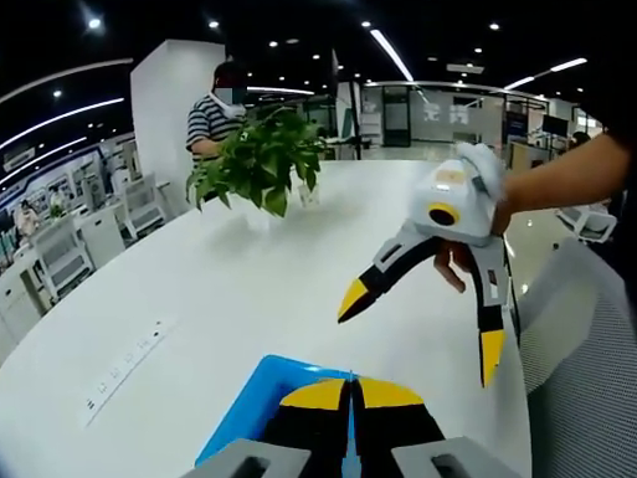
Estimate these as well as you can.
Depth to pixel (196, 63), please. Report lengths in centimeters. Just the number.
=> 254.6
Is the distance from the camera to pixel (263, 93) smaller than the distance from the camera to pixel (380, 253)?
=> No
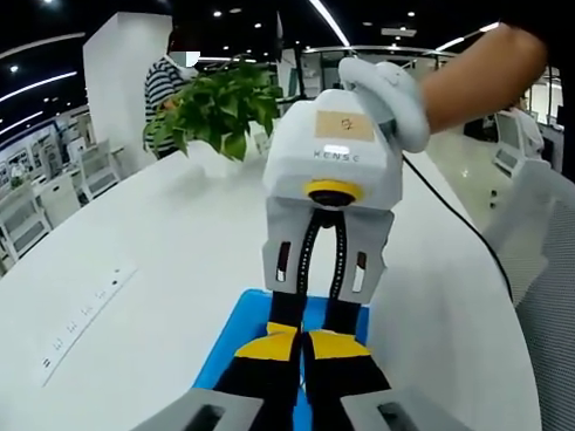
Depth to pixel (322, 28), please. Report lengths in centimeters. Just the number.
=> 424.3
Is the distance from the camera to pixel (423, 267) smaller than the distance from the camera to pixel (228, 235)?
=> Yes
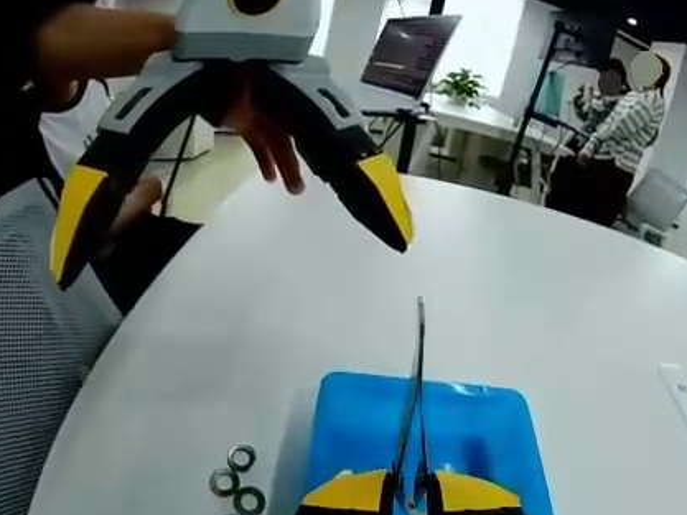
Depth to pixel (564, 349), please. Report lengths in centimeters. Just the number.
=> 28.4
Is the distance from the camera to pixel (448, 109) smaller than the distance from the camera to pixel (284, 430)?
=> No
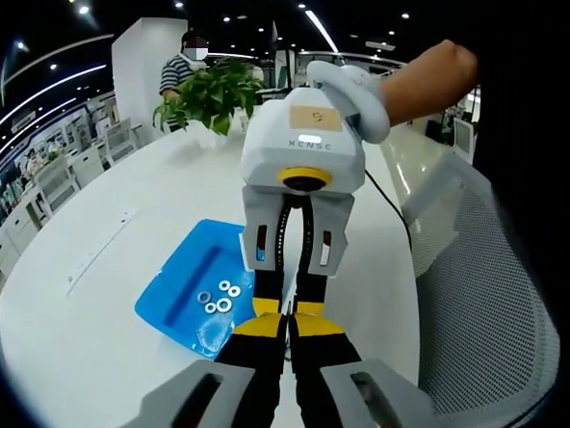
Depth to pixel (342, 207), please. Report lengths in centimeters. Just the number.
=> 15.0
Is the distance from the camera to pixel (369, 290) smaller than the distance from the camera to pixel (417, 245)?
=> Yes
